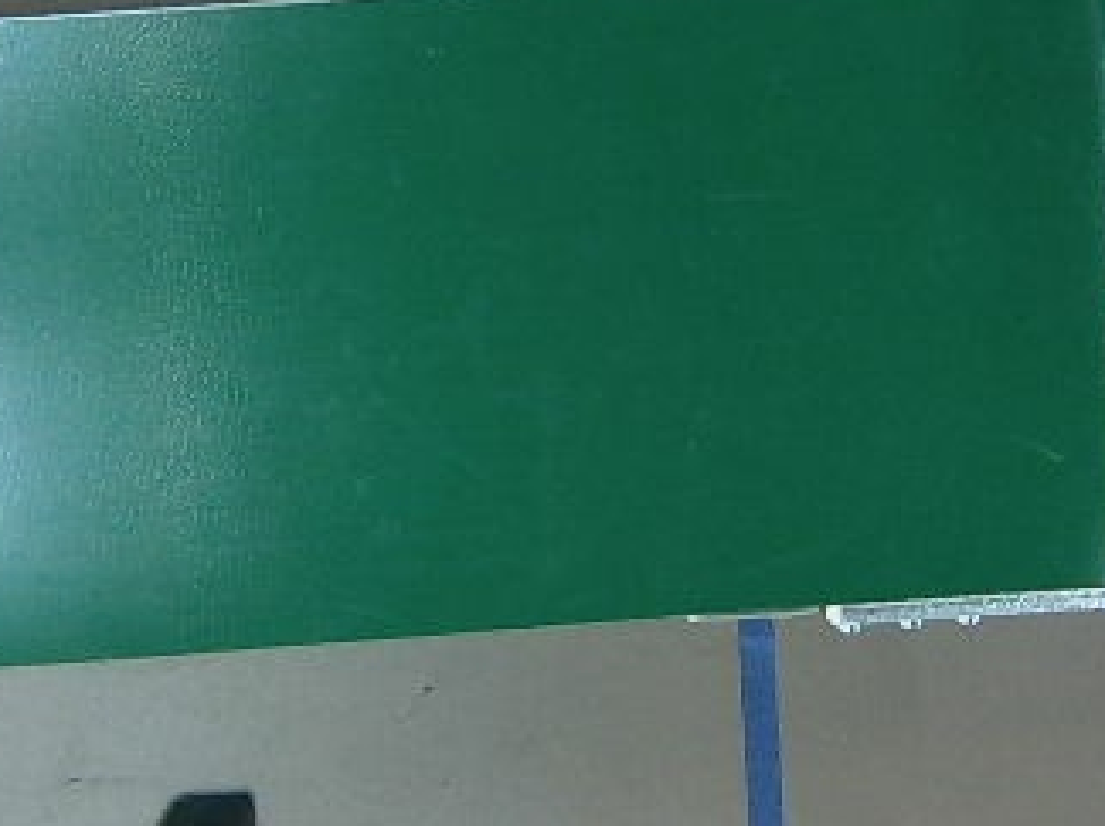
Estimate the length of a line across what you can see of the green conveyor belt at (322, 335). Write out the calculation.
Physical size ≈ 15.0 cm
Opposite edges: (305, 1), (338, 640)
Size in pixels = √((338 - 305)² + (640 - 1)²) = 640 px
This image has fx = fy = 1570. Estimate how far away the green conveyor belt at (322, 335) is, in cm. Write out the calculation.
Distance = focal length · physical size / size in pixels = 1570 · 15.0 / 640 = 36.8 cm
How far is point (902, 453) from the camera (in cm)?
37.2
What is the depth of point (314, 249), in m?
0.368
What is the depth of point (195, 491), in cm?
36.9
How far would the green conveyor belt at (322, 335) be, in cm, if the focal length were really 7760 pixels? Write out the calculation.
Distance = focal length · physical size / size in pixels = 7760 · 15.0 / 640 = 181.9 cm
